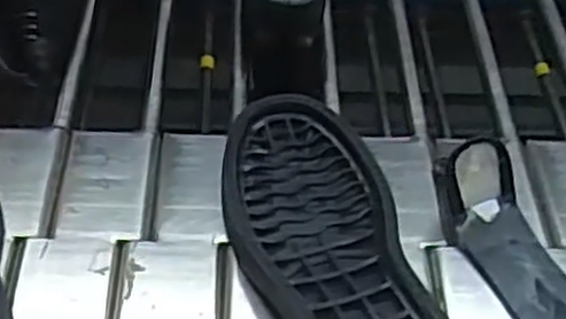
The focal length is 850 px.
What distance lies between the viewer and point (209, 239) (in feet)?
1.73

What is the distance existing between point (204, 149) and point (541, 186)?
22.8cm

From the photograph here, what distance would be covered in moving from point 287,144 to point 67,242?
0.16 m

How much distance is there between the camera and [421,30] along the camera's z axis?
1.02 meters

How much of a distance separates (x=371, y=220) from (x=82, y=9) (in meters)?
0.30

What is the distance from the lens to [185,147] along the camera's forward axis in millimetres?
583

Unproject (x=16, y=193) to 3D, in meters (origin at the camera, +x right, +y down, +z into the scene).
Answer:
(-0.172, 0.022, 0.541)

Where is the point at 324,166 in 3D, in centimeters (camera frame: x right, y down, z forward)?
(2.7, 0.5, 56.6)

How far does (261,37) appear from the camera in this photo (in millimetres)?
646

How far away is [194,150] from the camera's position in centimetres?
58.2

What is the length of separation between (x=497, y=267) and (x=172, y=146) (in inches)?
8.98

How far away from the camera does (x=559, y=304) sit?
1.650 ft

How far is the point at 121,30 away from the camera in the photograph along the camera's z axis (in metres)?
0.99

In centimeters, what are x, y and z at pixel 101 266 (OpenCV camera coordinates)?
(-11.0, 6.5, 50.6)

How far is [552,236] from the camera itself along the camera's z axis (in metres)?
0.55

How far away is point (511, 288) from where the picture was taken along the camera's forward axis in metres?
0.51
